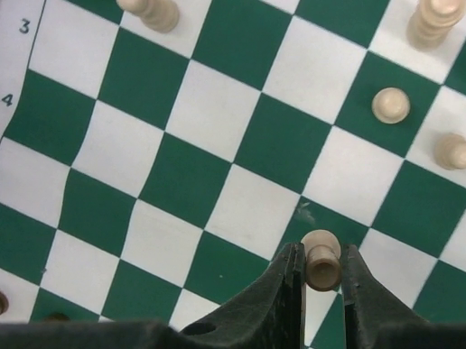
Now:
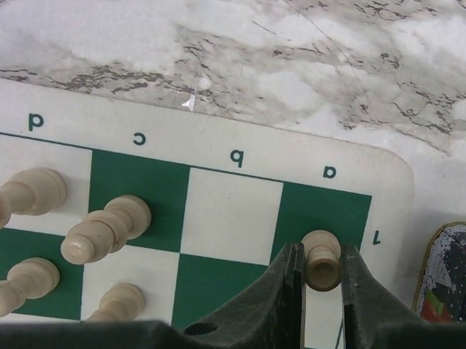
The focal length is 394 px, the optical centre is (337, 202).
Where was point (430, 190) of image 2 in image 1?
out of view
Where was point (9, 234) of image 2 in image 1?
[382, 62]
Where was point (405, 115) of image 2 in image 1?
out of view
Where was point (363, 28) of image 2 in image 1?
out of view
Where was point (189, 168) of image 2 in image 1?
out of view
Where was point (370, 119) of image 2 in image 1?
out of view
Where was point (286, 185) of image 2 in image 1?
out of view
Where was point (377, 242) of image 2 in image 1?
out of view
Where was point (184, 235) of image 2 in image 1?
out of view
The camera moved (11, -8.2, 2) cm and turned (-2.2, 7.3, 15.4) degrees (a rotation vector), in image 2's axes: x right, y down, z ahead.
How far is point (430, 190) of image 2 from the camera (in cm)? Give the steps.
In image 1: out of view, so can't triangulate
Depth ≈ 16.9 cm
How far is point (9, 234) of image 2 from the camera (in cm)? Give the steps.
In image 1: (382, 62)
Lens distortion: too large to triangulate
Depth ≈ 15.4 cm
